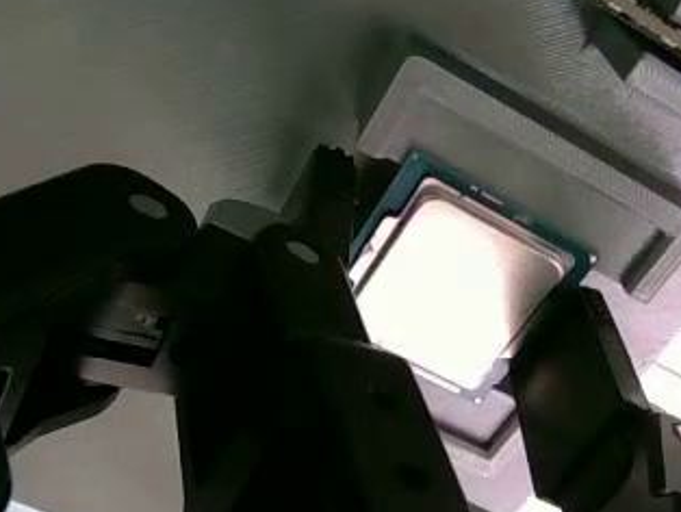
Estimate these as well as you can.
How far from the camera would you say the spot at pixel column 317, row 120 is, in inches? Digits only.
5.9
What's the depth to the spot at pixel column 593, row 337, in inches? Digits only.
5.3
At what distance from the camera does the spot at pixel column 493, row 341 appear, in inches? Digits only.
6.0
